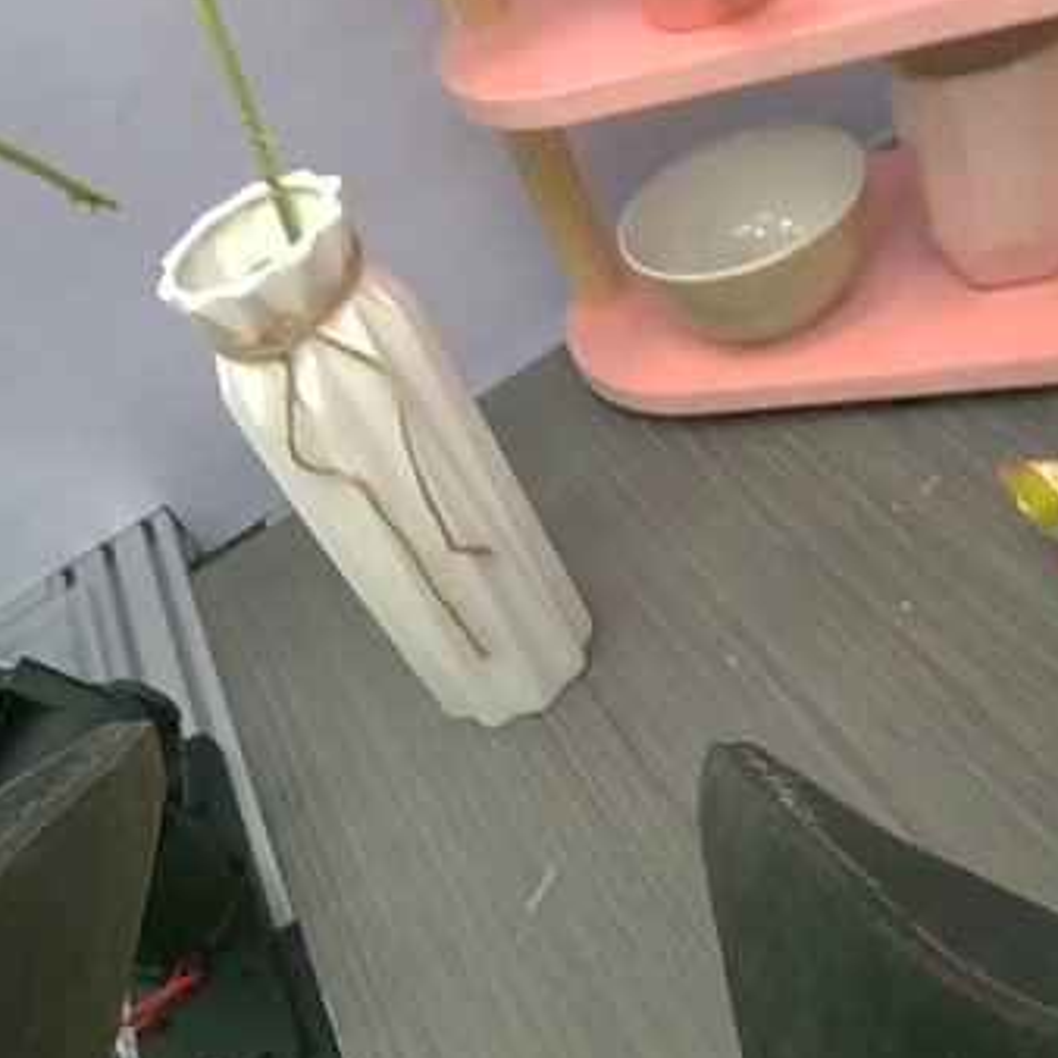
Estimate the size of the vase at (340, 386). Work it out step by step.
Actual span ≈ 24.4 cm
Edges: (226, 204), (542, 708)
Span in pixels = sqrt((542 - 226)^2 + (708 - 204)^2) = 595 px
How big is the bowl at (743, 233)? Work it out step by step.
Actual span ≈ 11.2 cm
Edges: (618, 234), (862, 234)
Span in pixels = 862 - 618 = 244 px
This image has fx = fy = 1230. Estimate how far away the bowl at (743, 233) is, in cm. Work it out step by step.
Depth = focal length * actual span / span in pixels = 1230 * 11.2 / 244 = 56.5 cm
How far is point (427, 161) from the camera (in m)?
0.70
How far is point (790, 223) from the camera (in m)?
0.58
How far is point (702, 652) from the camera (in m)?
0.53
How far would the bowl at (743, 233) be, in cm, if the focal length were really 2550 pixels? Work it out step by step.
Depth = focal length * actual span / span in pixels = 2550 * 11.2 / 244 = 117.0 cm
